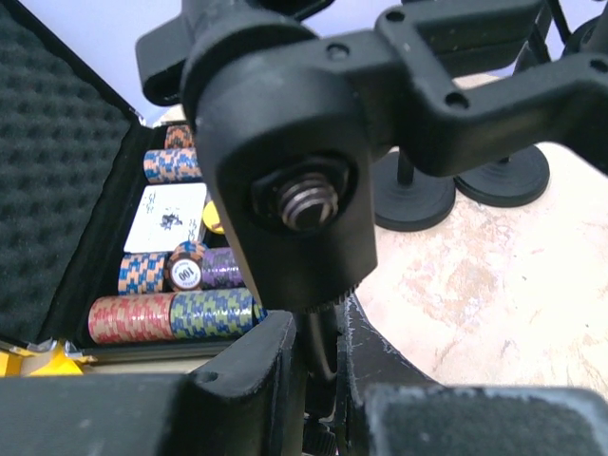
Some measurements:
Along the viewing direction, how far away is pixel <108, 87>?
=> 48.8 centimetres
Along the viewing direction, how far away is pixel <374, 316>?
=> 35.9 centimetres
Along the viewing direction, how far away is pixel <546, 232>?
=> 38.7 centimetres
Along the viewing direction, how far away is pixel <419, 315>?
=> 35.3 centimetres
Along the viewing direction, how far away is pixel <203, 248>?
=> 38.9 centimetres
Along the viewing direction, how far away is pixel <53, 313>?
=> 35.8 centimetres
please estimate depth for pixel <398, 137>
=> 7.7 centimetres
